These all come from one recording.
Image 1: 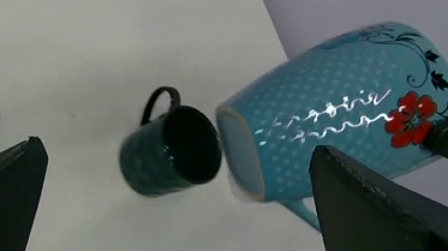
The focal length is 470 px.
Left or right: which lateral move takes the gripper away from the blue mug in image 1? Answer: Left.
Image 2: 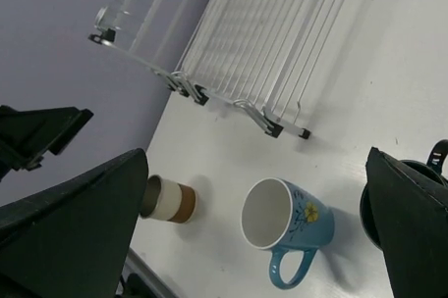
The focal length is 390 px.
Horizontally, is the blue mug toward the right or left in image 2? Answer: Right.
